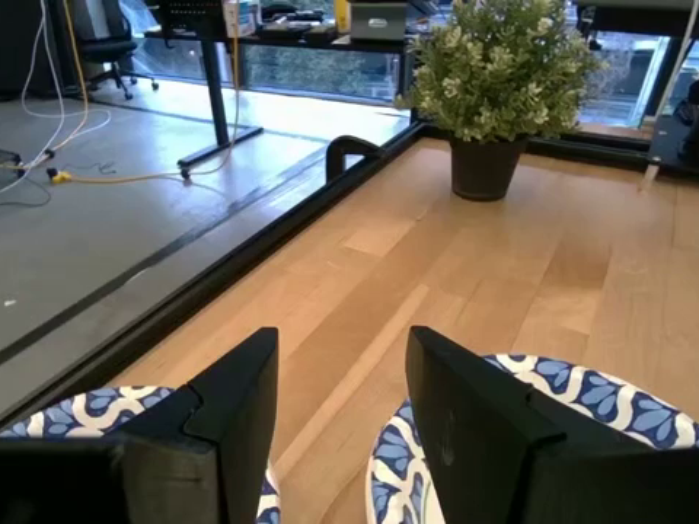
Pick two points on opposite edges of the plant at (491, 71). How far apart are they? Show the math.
Actual size ≈ 17.1 cm
Endpoints: (415, 71), (594, 71)
Size in pixels = 594 − 415 = 179 px
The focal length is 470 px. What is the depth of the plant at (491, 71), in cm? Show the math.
Depth = focal length × actual size ÷ size in pixels = 470 × 17.1 ÷ 179 = 44.9 cm
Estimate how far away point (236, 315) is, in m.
0.407
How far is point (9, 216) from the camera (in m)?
2.492
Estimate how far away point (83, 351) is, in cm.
161.0
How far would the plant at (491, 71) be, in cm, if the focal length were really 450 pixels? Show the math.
Depth = focal length × actual size ÷ size in pixels = 450 × 17.1 ÷ 179 = 43.0 cm
